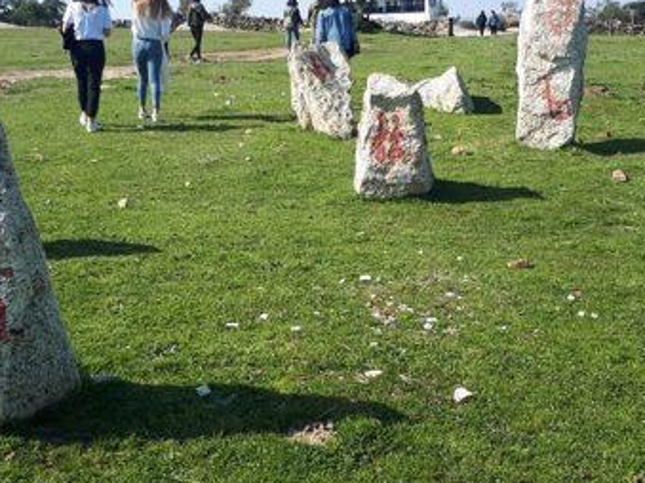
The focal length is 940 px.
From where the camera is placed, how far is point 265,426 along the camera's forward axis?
18.2 feet

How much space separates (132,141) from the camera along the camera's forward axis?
48.3ft

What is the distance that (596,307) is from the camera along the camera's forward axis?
7553mm

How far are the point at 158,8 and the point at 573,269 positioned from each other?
9.35 metres

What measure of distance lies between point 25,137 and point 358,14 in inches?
1699

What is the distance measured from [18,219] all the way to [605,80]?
1825 centimetres

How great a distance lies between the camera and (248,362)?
6390mm

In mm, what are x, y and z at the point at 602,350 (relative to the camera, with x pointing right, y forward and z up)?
(1941, 6698, -754)

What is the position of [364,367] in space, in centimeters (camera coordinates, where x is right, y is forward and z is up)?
(28, 636, -84)

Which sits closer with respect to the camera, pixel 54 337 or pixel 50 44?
pixel 54 337

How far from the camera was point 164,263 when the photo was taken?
27.6 feet

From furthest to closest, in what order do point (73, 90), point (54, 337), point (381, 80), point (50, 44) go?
point (50, 44) → point (73, 90) → point (381, 80) → point (54, 337)

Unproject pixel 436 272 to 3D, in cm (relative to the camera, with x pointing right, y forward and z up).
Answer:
(99, 825, -27)

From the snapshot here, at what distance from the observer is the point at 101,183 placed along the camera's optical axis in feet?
38.7

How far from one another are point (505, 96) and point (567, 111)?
5.70 metres

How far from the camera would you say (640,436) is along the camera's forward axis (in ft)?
18.2

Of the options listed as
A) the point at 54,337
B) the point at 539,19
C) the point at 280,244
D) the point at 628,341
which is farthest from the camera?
the point at 539,19

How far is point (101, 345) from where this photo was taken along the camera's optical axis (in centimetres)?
659

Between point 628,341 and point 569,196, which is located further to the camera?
point 569,196

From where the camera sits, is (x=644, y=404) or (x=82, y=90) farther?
(x=82, y=90)

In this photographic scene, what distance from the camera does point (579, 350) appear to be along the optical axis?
21.9 feet

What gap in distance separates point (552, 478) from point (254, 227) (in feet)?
17.0

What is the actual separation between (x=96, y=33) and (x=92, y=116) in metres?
1.58
